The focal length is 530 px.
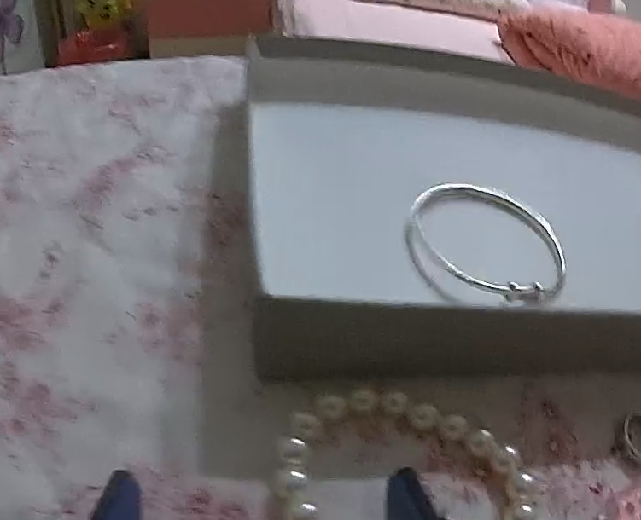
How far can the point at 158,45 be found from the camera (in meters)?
1.74

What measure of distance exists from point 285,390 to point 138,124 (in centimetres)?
18.1

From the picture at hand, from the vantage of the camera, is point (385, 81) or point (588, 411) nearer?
point (588, 411)

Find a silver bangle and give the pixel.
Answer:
(480,278)

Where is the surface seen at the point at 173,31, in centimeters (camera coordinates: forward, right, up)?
(170.7, -49.5, 84.1)

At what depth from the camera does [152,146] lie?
246 mm

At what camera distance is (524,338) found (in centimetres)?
14.9

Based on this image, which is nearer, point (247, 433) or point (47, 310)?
point (247, 433)

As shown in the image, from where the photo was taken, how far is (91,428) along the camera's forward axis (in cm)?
13.3

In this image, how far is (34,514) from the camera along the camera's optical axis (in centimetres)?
11.1

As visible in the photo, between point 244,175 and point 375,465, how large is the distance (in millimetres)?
143

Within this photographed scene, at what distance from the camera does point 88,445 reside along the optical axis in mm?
129

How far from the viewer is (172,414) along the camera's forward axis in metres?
0.14

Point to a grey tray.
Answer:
[524,326]

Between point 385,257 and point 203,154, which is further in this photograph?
point 203,154

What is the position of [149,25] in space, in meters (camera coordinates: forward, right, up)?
(1.677, -0.575, 0.865)

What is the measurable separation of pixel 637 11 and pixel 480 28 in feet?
4.25

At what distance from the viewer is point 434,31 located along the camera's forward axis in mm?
1410

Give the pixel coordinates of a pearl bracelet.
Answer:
(404,407)

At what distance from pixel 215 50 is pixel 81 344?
71.84 inches
